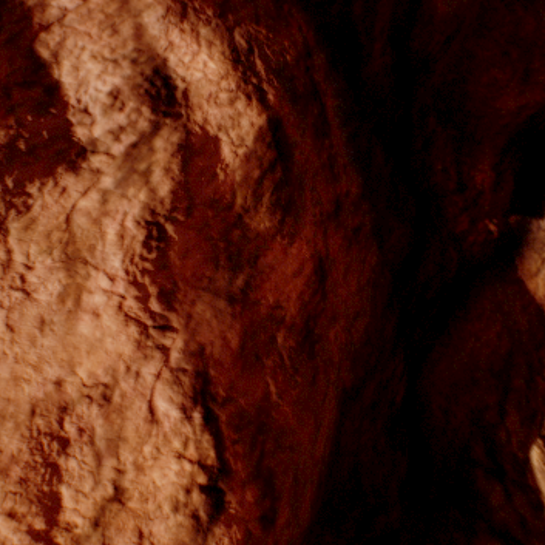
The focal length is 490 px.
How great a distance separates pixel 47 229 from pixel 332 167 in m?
1.58

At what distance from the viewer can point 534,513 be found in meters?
3.52

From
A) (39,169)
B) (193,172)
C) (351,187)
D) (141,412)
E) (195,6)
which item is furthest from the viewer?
(351,187)

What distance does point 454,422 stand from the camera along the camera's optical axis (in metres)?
3.65

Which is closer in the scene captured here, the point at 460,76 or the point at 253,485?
the point at 253,485

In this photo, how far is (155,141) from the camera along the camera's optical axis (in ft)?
7.61

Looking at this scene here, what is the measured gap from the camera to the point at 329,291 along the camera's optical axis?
276cm

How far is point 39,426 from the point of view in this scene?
1893mm

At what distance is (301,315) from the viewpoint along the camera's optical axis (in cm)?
263

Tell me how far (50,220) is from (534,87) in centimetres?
378

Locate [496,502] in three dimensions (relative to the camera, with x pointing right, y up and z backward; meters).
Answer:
(1.62, -1.65, -3.52)

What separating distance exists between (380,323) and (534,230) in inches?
69.8

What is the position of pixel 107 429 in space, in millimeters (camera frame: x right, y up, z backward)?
(-612, -587, -1958)

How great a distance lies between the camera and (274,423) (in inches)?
90.2

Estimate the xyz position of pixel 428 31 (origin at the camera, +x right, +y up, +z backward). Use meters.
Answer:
(1.22, 1.88, -3.65)

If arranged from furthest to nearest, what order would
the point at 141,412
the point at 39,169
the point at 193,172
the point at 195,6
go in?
the point at 195,6, the point at 193,172, the point at 39,169, the point at 141,412

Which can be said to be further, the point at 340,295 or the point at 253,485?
the point at 340,295

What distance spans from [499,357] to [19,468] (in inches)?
129

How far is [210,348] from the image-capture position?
224 centimetres

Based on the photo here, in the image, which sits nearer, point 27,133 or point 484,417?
point 27,133

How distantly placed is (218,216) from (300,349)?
804 mm

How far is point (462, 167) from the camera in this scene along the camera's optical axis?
385cm

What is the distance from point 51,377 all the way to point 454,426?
2865mm
